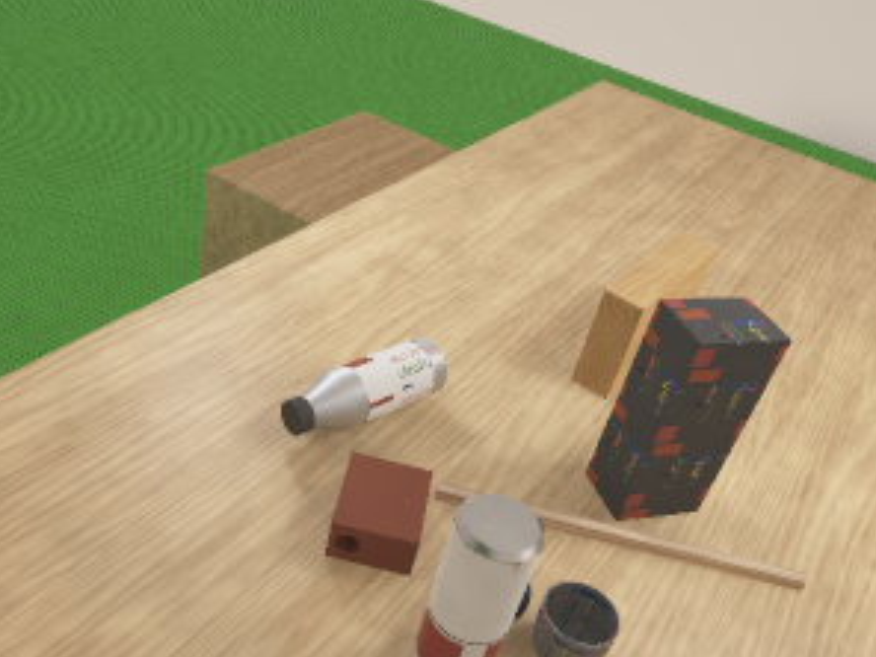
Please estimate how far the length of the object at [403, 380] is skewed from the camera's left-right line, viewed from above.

~43°

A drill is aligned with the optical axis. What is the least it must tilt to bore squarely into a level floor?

~57°

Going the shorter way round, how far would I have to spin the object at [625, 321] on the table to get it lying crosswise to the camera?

~54°

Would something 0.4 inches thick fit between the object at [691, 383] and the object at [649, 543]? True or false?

true

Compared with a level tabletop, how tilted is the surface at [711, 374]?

~90°

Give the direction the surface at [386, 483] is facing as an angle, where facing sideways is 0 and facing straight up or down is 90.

~90°

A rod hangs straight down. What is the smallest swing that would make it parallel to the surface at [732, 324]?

~90°

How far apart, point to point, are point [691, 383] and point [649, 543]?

~5.4 inches

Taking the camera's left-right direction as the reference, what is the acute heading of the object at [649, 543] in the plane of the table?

~7°

